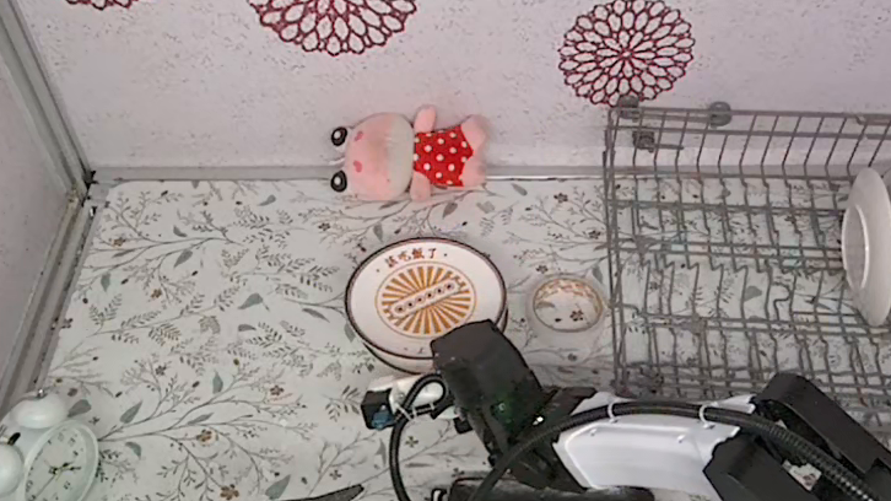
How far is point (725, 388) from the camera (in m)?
1.025
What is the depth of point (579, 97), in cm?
120.7
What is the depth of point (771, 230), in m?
1.169
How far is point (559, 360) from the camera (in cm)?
104.9
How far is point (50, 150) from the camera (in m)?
1.212
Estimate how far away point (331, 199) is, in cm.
120.7
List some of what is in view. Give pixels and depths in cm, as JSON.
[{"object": "white alarm clock", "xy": [42, 466], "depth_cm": 87.2}, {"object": "pink plush toy", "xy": [379, 157], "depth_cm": 116.2}]
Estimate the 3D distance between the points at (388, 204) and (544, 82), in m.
0.257
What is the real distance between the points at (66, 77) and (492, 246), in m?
0.578
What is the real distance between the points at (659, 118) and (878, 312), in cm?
36.9
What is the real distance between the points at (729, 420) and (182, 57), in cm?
84.1
